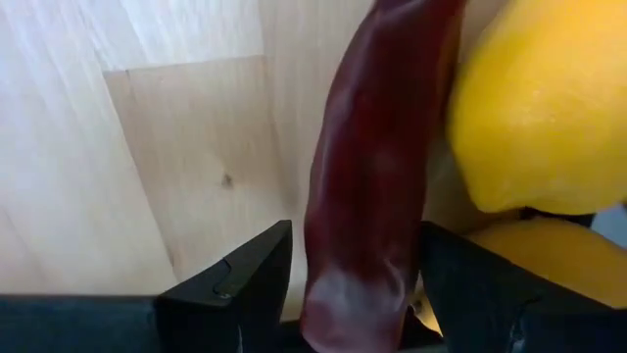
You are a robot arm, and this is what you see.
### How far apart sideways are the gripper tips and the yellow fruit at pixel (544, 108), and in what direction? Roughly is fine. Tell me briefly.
Should be 0.04 m to the right.

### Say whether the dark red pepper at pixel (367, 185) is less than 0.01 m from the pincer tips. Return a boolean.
false

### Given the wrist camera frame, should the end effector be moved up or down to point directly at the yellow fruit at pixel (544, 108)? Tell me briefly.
It has to go up to point at the yellow fruit at pixel (544, 108).

